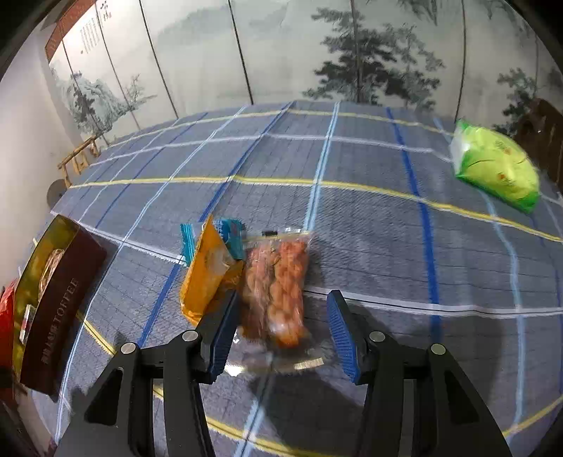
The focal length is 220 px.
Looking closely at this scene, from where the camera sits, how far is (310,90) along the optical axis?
766mm

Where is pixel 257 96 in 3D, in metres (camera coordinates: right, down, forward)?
(-0.117, -0.666, 0.860)

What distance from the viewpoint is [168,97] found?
0.925 metres

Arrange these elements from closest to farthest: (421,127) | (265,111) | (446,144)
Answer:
1. (446,144)
2. (421,127)
3. (265,111)

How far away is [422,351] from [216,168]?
277 millimetres

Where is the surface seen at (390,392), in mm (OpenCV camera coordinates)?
(33, 47, 48)

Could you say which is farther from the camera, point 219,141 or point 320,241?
point 219,141

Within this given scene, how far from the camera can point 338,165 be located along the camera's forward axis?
22.9 centimetres

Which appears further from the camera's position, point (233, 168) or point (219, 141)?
point (219, 141)

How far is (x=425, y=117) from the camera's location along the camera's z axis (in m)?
0.311

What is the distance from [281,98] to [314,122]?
69.5 cm

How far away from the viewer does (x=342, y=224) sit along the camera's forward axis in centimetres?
17.5

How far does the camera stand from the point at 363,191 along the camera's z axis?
0.197m

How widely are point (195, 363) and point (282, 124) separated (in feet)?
1.142

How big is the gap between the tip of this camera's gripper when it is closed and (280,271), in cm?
1.7

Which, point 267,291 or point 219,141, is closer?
point 267,291

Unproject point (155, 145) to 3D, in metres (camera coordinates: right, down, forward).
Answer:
(-0.282, -0.205, 0.387)

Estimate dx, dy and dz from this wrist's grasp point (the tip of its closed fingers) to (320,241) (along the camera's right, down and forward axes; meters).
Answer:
(0.029, -0.034, 0.040)

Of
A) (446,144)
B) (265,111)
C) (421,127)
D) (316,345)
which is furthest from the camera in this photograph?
(265,111)

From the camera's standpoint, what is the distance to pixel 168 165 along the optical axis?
30.1 cm

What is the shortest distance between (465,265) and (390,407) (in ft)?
0.497

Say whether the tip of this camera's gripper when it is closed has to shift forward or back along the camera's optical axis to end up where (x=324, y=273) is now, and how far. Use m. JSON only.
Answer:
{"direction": "forward", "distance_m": 0.022}

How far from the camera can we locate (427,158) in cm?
22.2

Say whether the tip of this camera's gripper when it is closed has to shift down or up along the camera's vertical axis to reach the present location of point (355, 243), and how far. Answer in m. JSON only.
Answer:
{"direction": "up", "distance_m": 0.033}

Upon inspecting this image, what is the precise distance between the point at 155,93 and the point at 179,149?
1072 mm

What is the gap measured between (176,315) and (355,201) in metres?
0.181

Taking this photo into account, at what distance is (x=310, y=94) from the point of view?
78.0 centimetres
